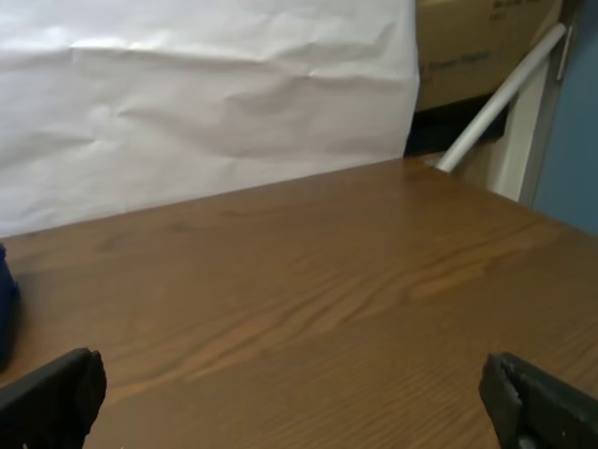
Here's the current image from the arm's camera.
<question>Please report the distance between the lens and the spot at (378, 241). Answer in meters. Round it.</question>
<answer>0.50 meters</answer>
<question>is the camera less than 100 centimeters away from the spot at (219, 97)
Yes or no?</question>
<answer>yes</answer>
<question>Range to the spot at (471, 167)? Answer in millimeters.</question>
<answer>872 millimeters</answer>
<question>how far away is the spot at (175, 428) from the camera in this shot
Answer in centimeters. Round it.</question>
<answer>28 centimeters</answer>
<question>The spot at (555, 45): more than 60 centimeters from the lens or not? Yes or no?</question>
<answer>yes</answer>
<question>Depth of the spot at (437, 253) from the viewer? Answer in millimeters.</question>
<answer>470 millimeters</answer>
